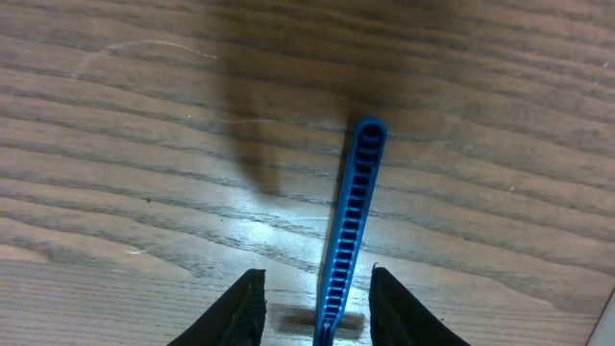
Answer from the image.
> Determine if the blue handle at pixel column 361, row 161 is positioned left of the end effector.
Nope
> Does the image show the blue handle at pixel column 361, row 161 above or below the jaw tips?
Above
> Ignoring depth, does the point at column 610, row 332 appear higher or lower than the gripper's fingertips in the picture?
Lower
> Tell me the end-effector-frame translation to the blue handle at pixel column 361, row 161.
Right: 1.9cm, up: 2.7cm, forward: 3.2cm
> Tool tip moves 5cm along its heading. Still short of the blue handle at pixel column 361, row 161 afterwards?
Nope
